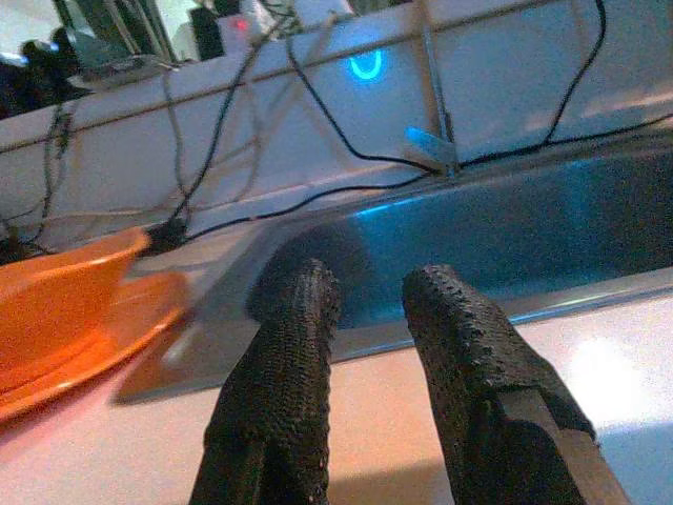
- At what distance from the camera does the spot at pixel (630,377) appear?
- 14.2 cm.
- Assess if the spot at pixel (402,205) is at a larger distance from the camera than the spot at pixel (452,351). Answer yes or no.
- Yes.
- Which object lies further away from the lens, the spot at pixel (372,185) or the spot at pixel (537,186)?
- The spot at pixel (372,185).
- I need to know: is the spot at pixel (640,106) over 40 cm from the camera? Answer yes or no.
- Yes.
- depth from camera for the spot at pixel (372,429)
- 14.9 cm.
